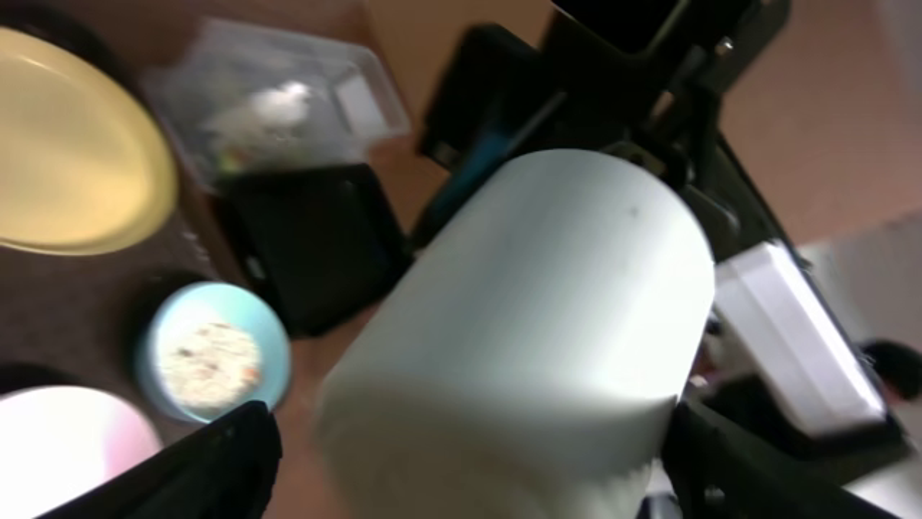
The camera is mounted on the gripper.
- Approach-axis distance from fingertips to the yellow plate at pixel (88, 175), please.
- 11.9 inches
- Project the fingertip-to-blue bowl at pixel (203, 303) vector onto the approach axis: how long is it?
- 11.3 inches
- Left or right of the gripper: the yellow plate at pixel (88, 175)?
- left
- What direction, left or right, puts the gripper in line with the blue bowl at pixel (203, 303)?
- left
